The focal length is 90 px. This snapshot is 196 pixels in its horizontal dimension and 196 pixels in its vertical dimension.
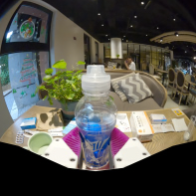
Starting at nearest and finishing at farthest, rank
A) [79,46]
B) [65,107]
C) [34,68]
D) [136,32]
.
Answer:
[65,107], [34,68], [79,46], [136,32]

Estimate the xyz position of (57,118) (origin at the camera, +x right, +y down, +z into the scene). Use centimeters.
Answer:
(-20.4, 10.8, 39.5)

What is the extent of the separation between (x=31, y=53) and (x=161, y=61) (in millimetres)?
7288

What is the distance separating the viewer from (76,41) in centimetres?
232.4

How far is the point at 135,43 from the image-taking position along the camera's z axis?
4.628m

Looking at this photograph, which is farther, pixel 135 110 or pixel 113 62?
pixel 113 62

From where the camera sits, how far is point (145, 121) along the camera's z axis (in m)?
0.318

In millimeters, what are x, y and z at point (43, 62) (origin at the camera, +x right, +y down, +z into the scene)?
(-1049, -668, 1314)

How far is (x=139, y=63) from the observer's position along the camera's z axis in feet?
17.272

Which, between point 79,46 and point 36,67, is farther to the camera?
point 79,46

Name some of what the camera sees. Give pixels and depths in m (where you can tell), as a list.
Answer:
- potted plant [62,84]: 0.361 m
- worktop [158,140]: 0.263 m
- capped water bottle [96,120]

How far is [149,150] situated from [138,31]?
5.544 metres

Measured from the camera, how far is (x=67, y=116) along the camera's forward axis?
40.5 cm

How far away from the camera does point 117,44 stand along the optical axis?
13.911 ft

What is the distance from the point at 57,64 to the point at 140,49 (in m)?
6.433

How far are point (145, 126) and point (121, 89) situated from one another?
911mm

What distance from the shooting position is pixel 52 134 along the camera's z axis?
31.6 centimetres

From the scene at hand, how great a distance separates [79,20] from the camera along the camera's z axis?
82.92 inches
